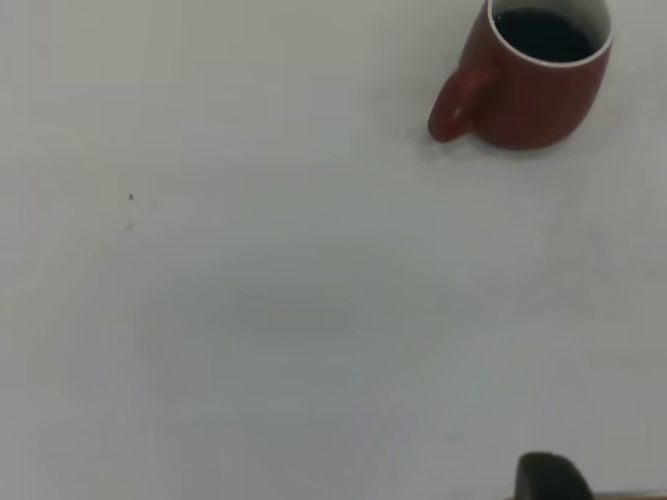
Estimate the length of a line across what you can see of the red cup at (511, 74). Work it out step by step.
Actual size ≈ 9.4 cm
Edge pixels: (452, 74), (603, 74)
Size in the image = 603 - 452 = 151 px
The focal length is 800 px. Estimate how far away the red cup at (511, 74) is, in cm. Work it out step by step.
Distance = focal length * actual size / size in the image = 800 * 9.4 / 151 = 49.8 cm
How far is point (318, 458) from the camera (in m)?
0.474
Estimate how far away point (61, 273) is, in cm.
50.8
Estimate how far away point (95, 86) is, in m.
0.561
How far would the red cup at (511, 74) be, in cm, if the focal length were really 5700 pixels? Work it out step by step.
Distance = focal length * actual size / size in the image = 5700 * 9.4 / 151 = 354.8 cm
